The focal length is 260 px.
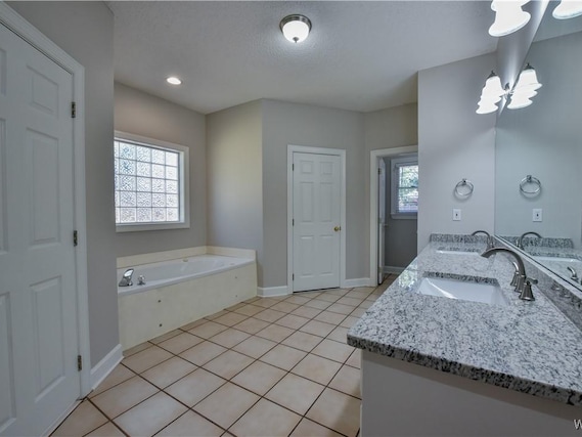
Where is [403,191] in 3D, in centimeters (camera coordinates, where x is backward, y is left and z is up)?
(-468, -204, 48)

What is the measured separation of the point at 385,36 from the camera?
2161mm

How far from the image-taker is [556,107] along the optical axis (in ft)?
3.87

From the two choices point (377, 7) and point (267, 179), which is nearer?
point (377, 7)

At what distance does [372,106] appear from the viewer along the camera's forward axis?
3.64 m

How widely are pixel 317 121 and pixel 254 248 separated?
1.97 metres

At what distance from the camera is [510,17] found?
118cm

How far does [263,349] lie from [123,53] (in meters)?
2.94

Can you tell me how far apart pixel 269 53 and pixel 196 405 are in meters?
2.82

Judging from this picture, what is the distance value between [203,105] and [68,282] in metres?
2.86

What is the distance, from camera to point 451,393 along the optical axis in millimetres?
604

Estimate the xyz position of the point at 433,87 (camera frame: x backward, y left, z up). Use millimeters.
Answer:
(-2578, -1420, 1308)

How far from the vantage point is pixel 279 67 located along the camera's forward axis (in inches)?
105

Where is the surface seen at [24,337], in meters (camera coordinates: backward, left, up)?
(-1.25, 1.26, -0.56)

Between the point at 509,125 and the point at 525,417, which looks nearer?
the point at 525,417

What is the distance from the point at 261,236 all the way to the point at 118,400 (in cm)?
215

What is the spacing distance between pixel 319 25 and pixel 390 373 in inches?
93.4

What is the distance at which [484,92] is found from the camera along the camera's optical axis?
1.88 meters

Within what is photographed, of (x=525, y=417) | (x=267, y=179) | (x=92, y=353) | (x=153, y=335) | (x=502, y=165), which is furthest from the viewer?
(x=267, y=179)

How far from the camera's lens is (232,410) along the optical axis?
150 centimetres

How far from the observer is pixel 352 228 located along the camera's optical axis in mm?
3831

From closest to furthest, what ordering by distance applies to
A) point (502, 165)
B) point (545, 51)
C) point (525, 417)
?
point (525, 417)
point (545, 51)
point (502, 165)

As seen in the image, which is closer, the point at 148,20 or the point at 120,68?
the point at 148,20
